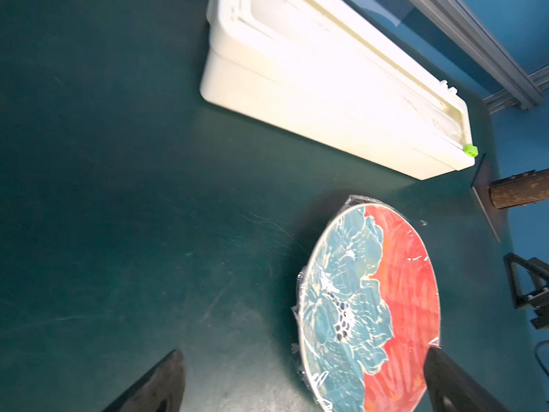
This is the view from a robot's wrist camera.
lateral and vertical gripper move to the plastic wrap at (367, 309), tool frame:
Right: 7 centimeters, down: 12 centimeters.
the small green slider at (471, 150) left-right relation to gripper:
Right.
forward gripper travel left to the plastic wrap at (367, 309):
12 centimeters.
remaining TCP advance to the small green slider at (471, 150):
24 centimeters.
